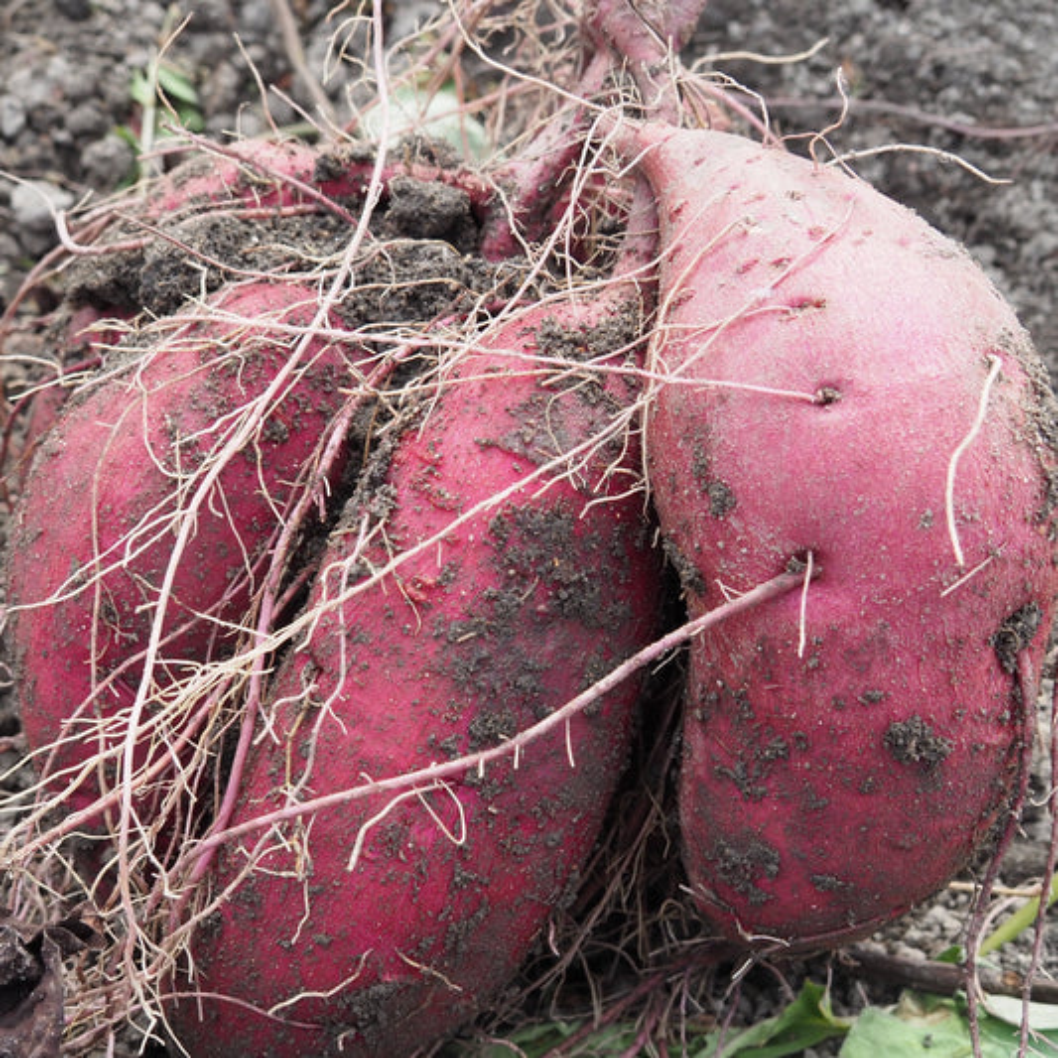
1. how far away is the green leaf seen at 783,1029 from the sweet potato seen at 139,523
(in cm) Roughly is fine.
about 18 centimetres
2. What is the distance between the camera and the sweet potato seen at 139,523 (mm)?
about 421 millimetres
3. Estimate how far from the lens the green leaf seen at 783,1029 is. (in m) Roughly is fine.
about 0.44 metres
